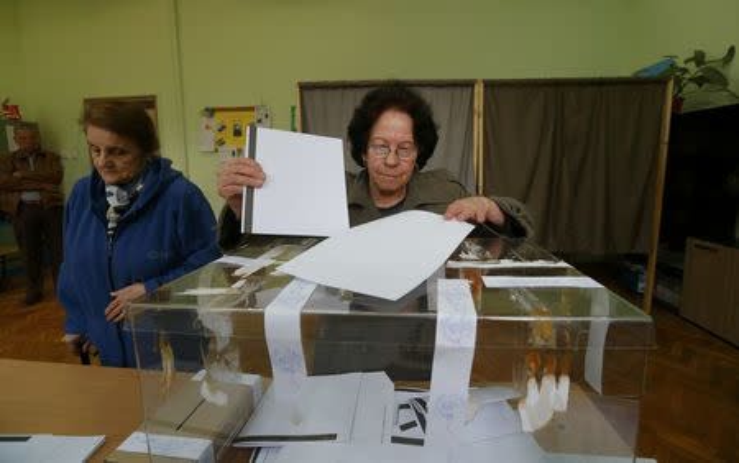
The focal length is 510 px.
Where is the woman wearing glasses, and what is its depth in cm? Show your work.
Position in the image: (390, 171)
Edge pixels: (225, 165), (521, 204)
Span in pixels = √((521 - 225)² + (204 - 165)²) = 299 px
Actual span ≈ 79.3 cm
Depth = focal length × actual span / span in pixels = 510 × 79.3 / 299 = 135.3 cm
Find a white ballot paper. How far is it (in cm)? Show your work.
Position in the image: (381, 255)
Edge pixels: (281, 271), (472, 229)
Span in pixels = √((472 - 281)² + (271 - 229)²) = 196 px
Actual span ≈ 31.3 cm
Depth = focal length × actual span / span in pixels = 510 × 31.3 / 196 = 81.4 cm
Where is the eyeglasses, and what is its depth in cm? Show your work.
Position in the image: (388, 150)
Edge pixels: (367, 150), (416, 150)
Span in pixels = 416 - 367 = 49 px
Actual span ≈ 12.7 cm
Depth = focal length × actual span / span in pixels = 510 × 12.7 / 49 = 132.2 cm
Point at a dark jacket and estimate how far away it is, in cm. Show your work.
Position in the image: (416, 199)
Edge pixels: (222, 215), (518, 202)
Span in pixels = √((518 - 222)² + (215 - 202)²) = 296 px
Actual span ≈ 78.8 cm
Depth = focal length × actual span / span in pixels = 510 × 78.8 / 296 = 135.8 cm
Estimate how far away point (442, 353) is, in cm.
65.2
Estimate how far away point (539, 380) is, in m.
0.746
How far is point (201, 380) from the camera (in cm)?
82.5
